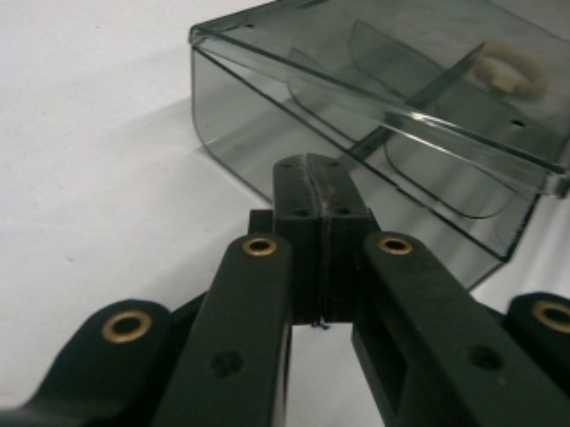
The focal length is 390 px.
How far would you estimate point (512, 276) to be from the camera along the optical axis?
162 millimetres

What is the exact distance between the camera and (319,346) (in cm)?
12.5

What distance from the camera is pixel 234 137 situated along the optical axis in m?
0.149

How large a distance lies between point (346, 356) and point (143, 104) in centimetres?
14.0

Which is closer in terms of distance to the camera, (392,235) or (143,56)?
(392,235)

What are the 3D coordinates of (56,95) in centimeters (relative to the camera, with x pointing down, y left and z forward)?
(-5.3, 10.1, 17.0)

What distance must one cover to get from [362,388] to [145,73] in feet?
0.563

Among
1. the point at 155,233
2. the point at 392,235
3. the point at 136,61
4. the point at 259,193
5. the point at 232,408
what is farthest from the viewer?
the point at 136,61

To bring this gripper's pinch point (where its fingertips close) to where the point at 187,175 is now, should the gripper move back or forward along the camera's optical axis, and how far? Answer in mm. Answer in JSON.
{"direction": "forward", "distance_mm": 50}

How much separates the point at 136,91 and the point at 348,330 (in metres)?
0.144

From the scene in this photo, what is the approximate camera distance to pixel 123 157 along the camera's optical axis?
156mm

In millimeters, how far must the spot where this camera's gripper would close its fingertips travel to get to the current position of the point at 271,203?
50

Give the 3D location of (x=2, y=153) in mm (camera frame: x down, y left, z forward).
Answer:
(-23, 107, 145)

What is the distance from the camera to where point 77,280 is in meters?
0.122

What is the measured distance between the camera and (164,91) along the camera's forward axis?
187 mm

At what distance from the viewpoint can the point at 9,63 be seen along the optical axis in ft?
0.580

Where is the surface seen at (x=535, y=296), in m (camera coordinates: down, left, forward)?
(0.014, -0.042, 0.065)

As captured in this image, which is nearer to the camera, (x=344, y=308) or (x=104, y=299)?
(x=344, y=308)

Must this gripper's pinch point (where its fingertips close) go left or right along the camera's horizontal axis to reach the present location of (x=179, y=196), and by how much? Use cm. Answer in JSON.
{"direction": "left", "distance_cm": 4.6}

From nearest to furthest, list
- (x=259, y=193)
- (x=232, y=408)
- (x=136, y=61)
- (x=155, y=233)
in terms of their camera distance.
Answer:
1. (x=232, y=408)
2. (x=155, y=233)
3. (x=259, y=193)
4. (x=136, y=61)

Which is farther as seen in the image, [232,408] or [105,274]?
[105,274]

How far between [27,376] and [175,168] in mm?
87

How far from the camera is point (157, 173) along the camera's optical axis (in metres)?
0.155

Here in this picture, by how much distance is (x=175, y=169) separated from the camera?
0.158 meters

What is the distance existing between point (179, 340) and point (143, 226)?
0.269 feet

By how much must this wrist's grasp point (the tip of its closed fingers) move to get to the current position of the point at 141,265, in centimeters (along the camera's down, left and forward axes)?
(2.2, 5.3, 2.2)

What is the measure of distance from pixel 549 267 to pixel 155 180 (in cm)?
17.2
